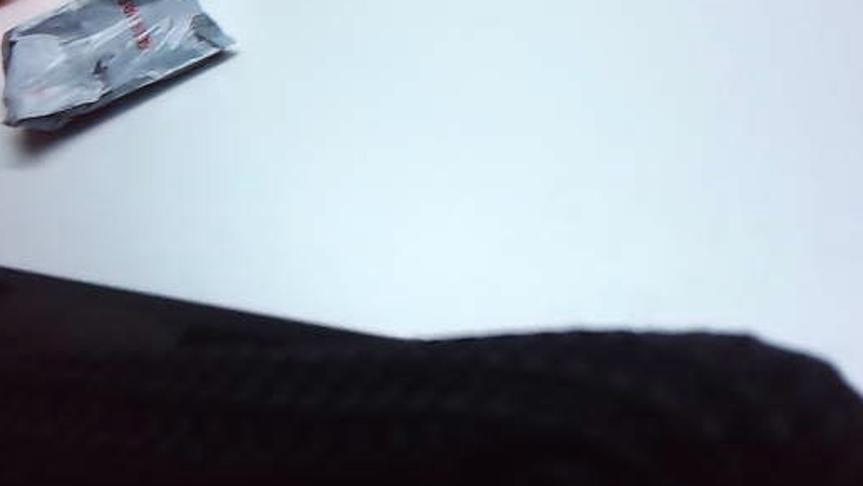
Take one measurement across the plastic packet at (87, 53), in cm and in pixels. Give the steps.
Actual span ≈ 21.3 cm
Endpoints: (4, 91), (198, 4)
Span in the image = sqrt((198 - 4)^2 + (91 - 4)^2) = 213 px
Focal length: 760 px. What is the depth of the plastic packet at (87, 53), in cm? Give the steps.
Depth = focal length * actual span / span in the image = 760 * 21.3 / 213 = 76.0 cm
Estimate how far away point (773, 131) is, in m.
0.418
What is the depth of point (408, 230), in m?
0.458
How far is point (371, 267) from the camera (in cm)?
44.4
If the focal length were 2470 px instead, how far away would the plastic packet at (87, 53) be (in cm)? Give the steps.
Depth = focal length * actual span / span in the image = 2470 * 21.3 / 213 = 247.0 cm
